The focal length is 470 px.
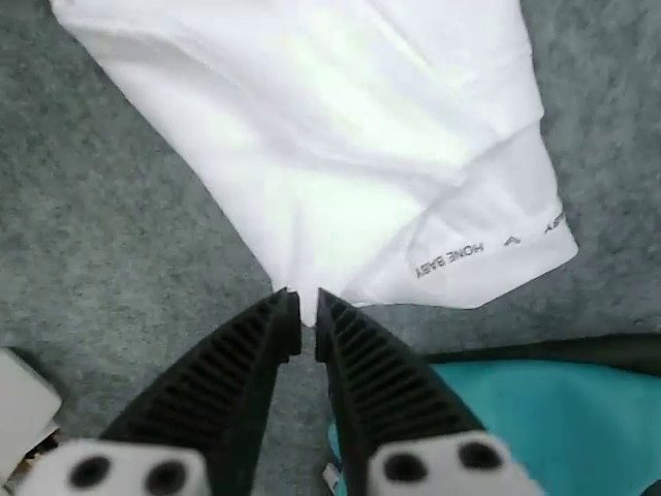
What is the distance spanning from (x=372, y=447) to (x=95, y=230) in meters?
0.17

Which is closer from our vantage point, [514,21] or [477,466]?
[477,466]

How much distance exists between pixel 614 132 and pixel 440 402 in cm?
12.6

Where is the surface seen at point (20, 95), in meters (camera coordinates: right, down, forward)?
(-0.114, -0.055, 0.175)

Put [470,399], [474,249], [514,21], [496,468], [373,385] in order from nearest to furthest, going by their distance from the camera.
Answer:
[496,468] < [373,385] < [514,21] < [474,249] < [470,399]

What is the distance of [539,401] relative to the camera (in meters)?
0.19

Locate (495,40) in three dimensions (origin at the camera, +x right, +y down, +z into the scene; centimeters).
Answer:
(4.9, -5.8, 13.7)

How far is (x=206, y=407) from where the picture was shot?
0.294 feet

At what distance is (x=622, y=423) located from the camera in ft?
0.62

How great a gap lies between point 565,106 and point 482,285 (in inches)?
2.65

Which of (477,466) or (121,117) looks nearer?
(477,466)

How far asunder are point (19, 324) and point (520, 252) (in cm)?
22.5

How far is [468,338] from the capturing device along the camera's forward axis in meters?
0.21

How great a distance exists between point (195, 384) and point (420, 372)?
0.05m

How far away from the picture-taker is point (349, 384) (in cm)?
9.7

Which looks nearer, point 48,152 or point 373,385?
point 373,385

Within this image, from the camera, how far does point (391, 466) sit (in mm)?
75

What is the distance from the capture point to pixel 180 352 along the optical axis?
23.3cm

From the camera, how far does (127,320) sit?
0.740 feet

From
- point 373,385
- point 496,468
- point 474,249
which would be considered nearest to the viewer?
point 496,468

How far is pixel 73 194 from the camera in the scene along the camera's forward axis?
0.19m

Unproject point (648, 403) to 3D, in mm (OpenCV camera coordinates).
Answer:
(130, 65, 188)

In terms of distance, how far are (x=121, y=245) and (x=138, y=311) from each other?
0.04 metres
